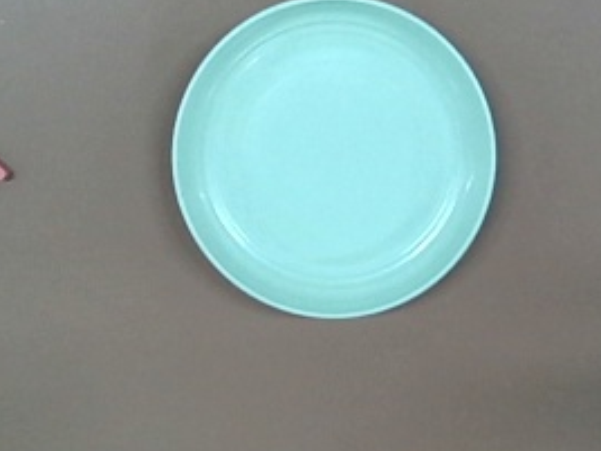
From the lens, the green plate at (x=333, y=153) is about 553 mm away.
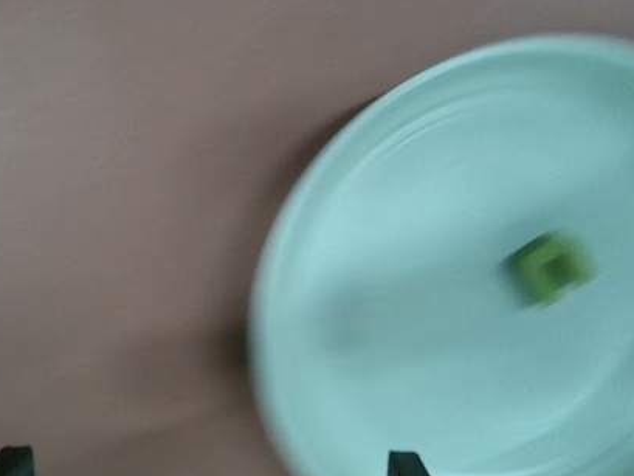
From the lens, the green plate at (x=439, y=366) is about 247 mm away.
